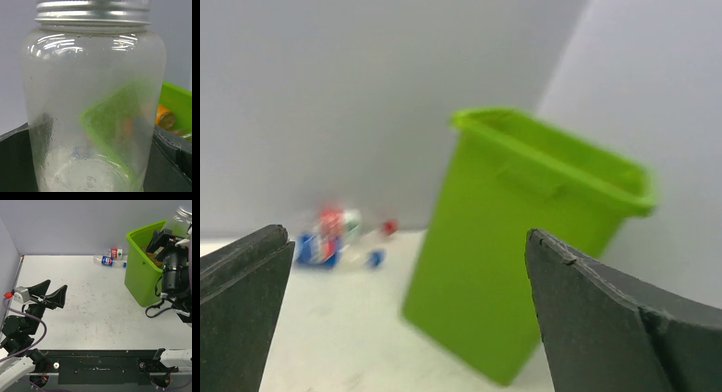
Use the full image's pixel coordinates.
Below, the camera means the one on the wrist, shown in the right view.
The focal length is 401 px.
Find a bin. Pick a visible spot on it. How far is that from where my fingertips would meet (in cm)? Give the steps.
Where the fingertips would meet: at (405, 234), depth ≈ 14.9 cm
Bin: at (509, 240), depth ≈ 56.8 cm
Forward = object depth − fingertip depth = 56.8 − 14.9 = 41.9 cm
Right of the fingertips ≈ 13.4 cm
Down from the fingertips ≈ 5.5 cm
Distance = √(forward² + right² + down²) = √(41.9² + 13.4² + 5.5²) = 44.3 cm
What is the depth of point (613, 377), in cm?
8.1
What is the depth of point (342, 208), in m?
0.866
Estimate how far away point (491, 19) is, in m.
0.806
